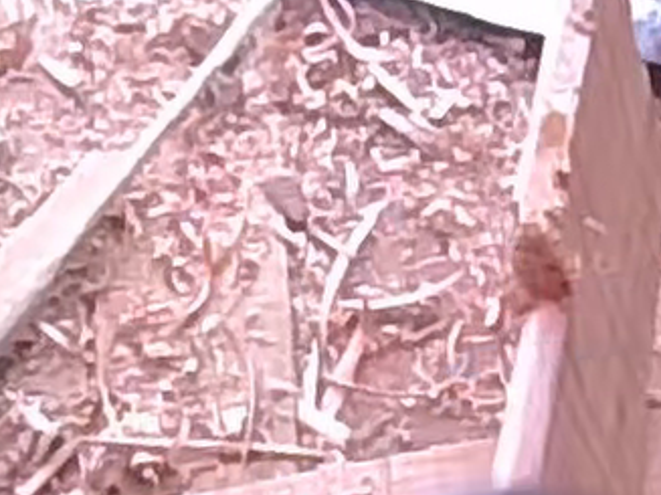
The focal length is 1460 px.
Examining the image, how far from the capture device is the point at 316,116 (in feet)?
2.13

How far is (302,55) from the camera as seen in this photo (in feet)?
2.15

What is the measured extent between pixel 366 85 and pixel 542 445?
1.171ft

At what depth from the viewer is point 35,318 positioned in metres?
0.62

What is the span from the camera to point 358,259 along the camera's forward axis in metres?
0.63

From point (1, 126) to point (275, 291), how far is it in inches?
5.74

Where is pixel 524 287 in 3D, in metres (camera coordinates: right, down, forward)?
(0.044, 0.009, 0.328)

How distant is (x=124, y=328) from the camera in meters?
0.62

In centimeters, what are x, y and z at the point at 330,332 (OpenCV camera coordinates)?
(0.0, 3.5, 61.8)

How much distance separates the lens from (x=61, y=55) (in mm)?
663

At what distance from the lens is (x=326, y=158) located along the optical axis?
0.64 meters

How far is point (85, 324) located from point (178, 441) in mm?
67

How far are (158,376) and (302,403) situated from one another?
0.202ft

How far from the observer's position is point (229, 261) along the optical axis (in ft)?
2.07

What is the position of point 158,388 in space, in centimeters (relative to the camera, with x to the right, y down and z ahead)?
(-7.1, 5.8, 61.6)

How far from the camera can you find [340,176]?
64.0 centimetres
